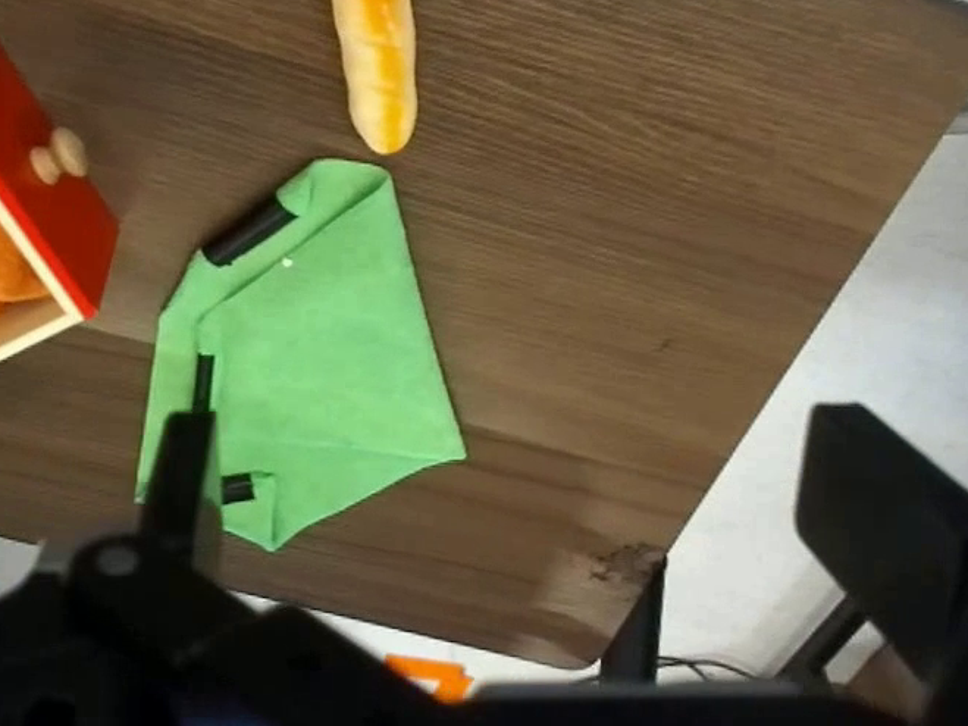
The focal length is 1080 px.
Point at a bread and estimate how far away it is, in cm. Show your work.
Location: (373, 43)
Opposite edges: (339, 43), (414, 37)
Size in the image = √((414 − 339)² + (43 − 37)²) = 75 px
Actual size ≈ 3.3 cm
Depth = focal length × actual size / size in the image = 1080 × 3.3 / 75 = 47.5 cm
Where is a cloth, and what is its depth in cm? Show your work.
Location: (334, 344)
Opposite edges: (147, 396), (427, 319)
Size in the image = √((427 − 147)² + (396 − 319)²) = 290 px
Actual size ≈ 16.4 cm
Depth = focal length × actual size / size in the image = 1080 × 16.4 / 290 = 61.1 cm
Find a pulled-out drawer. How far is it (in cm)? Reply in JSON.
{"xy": [6, 140], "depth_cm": 45.5}
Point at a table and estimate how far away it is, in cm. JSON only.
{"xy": [641, 184], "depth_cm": 52.2}
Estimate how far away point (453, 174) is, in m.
0.524
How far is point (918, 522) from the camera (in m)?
0.131
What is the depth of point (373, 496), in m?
0.641
